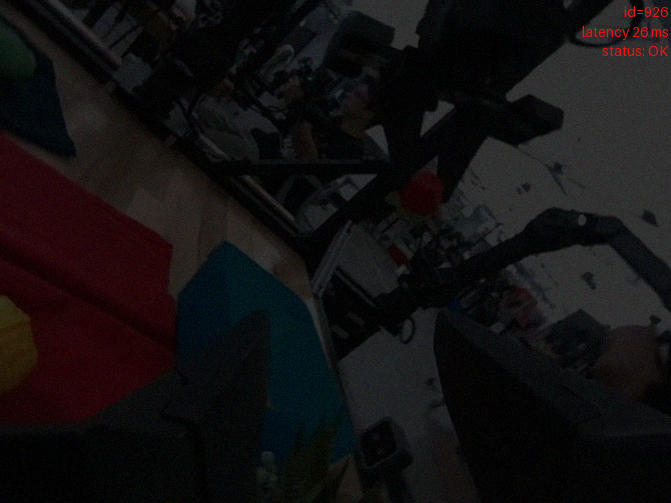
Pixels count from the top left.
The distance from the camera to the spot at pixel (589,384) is 70 millimeters.
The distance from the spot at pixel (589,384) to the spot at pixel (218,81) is 698 millimeters.
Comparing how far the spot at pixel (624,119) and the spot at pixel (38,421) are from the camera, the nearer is the spot at pixel (38,421).
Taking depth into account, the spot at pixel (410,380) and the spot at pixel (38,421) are 4098 millimeters apart.
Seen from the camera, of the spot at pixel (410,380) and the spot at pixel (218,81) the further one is the spot at pixel (410,380).
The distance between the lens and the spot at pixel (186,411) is 59 millimeters.
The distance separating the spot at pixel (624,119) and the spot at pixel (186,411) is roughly 4044 millimeters.
